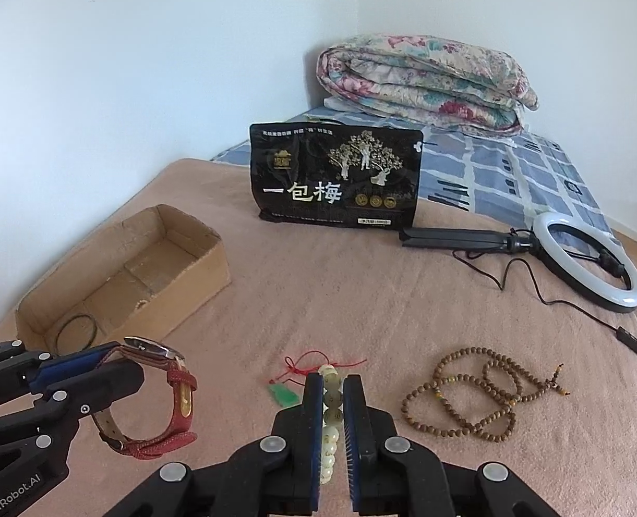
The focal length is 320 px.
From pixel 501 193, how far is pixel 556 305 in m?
0.35

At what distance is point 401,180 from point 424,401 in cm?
28.3

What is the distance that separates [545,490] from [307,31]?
1.29 meters

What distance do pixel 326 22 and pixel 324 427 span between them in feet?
4.41

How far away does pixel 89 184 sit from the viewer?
0.47 metres

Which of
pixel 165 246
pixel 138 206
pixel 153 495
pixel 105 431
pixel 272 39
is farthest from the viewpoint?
pixel 272 39

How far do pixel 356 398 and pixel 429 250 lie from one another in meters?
0.36

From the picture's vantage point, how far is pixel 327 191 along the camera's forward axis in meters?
0.45

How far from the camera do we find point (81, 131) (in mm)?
421

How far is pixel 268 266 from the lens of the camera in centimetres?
40.3

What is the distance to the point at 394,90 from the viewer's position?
0.96 metres

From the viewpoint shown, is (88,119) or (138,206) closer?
(88,119)

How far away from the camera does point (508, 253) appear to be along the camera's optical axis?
0.43 metres

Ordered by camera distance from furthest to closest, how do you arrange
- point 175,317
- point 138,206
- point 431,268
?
point 138,206, point 431,268, point 175,317

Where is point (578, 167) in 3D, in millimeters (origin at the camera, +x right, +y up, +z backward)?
(1238, 489, -1128)

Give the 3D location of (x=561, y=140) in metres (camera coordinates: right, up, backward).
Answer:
(1.119, 0.596, -1.114)

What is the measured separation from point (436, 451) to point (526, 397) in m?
0.11

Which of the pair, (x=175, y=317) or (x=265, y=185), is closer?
(x=175, y=317)

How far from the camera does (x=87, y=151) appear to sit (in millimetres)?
448

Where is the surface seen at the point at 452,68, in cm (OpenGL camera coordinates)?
(40.5, 60.8, -81.3)

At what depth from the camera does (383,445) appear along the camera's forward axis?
72 millimetres

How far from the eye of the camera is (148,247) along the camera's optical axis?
430mm

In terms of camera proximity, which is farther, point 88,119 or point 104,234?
point 88,119
